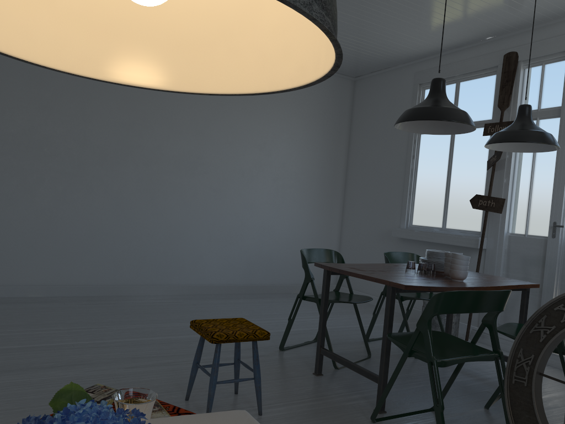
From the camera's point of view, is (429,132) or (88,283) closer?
(429,132)

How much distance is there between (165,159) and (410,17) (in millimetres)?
3625

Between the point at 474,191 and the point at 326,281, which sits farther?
the point at 474,191

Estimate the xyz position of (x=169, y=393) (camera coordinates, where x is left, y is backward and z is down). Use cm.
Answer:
(79, -343, 121)

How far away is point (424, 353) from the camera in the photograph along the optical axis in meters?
2.95

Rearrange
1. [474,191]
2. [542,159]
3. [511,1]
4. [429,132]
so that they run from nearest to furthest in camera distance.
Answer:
[429,132] → [511,1] → [542,159] → [474,191]

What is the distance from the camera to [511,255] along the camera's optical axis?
5.68 metres

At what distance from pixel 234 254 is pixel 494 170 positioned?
3793mm

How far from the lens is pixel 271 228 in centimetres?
772

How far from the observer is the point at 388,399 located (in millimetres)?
3677

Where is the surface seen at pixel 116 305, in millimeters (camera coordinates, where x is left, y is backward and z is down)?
(2033, -5999, 1031)

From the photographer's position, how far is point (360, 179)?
8051 millimetres

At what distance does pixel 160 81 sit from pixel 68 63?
18 cm

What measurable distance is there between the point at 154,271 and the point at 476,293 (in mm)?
4948

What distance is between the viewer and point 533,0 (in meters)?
4.93

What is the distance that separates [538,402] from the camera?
269 cm

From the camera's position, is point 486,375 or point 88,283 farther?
point 88,283

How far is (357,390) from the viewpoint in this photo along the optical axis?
383 centimetres

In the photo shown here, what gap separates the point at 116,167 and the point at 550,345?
17.9ft

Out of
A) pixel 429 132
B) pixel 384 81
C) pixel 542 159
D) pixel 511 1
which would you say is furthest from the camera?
pixel 384 81

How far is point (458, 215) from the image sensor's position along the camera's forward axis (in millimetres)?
6381

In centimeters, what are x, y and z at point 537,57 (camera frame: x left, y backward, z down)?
(-287, -551, -184)

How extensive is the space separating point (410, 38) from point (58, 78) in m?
4.46
